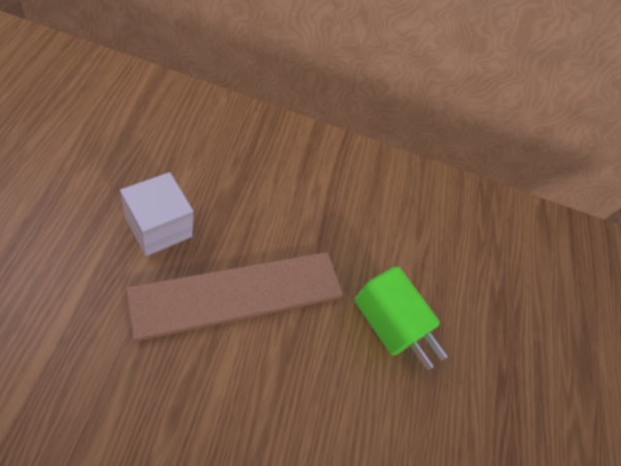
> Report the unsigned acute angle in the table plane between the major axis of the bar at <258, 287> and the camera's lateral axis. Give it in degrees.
about 17°
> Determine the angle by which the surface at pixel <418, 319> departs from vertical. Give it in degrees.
about 90°
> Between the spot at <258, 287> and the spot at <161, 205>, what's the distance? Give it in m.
about 0.08 m
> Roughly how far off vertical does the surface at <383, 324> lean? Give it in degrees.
about 0°
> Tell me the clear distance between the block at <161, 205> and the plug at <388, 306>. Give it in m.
about 0.12 m
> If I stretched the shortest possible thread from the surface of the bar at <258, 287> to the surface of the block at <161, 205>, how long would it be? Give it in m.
about 0.02 m
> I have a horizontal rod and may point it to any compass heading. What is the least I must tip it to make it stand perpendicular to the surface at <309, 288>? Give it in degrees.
about 90°
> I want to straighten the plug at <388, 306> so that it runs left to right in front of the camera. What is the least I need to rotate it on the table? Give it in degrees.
about 57°
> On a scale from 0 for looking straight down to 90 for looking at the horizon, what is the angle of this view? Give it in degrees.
about 33°
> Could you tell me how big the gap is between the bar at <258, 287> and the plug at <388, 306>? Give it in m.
about 0.01 m
